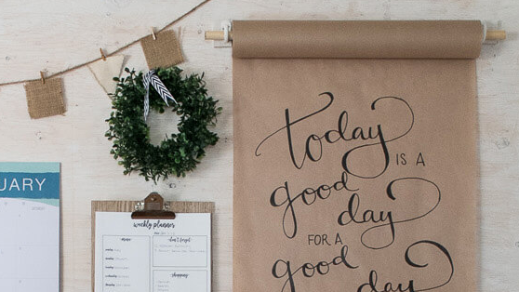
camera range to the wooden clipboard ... 5 feet
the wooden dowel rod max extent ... 2 feet
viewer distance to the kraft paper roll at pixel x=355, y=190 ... 5 feet
